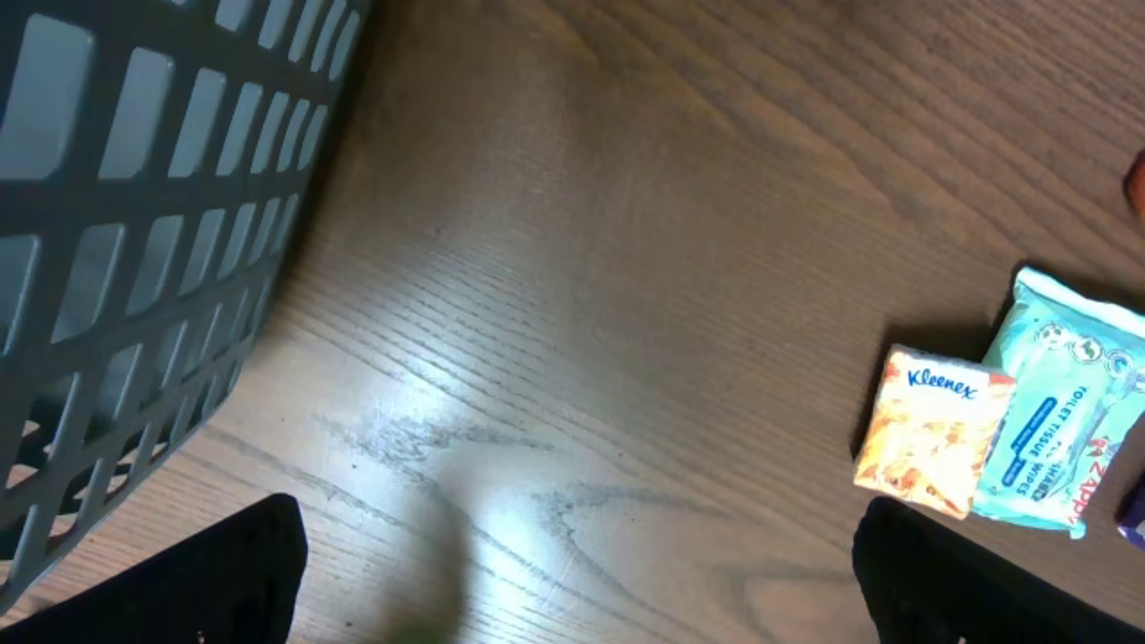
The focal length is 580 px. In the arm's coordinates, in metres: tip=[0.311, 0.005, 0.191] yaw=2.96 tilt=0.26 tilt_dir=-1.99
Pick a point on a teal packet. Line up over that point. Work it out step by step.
Teal packet: pixel (1067, 347)
Going straight down, the gripper lands at: (550, 309)
Gap right in the picture ≈ 0.248 m
Gap up in the picture ≈ -0.013 m
Picture right, in the arm's axes = (cos(yaw), sin(yaw)) = (cos(2.96), sin(2.96)) = (-0.984, 0.181)
Picture up, in the arm's axes = (-sin(yaw), cos(yaw)) = (-0.181, -0.984)
Move = gap right × picture right + gap up × picture up = 0.248 × (-0.984, 0.181) + (-0.013) × (-0.181, -0.984) = (-0.242, 0.058) m
Target = tip + move = (0.311, 0.005) + (-0.242, 0.058) = (0.069, 0.063) m
Distance to move = √((-0.242)² + 0.058²) = 0.249 m
Lined up before moving (within 0.02 m)? 0.249 ≥ 0.02, so no
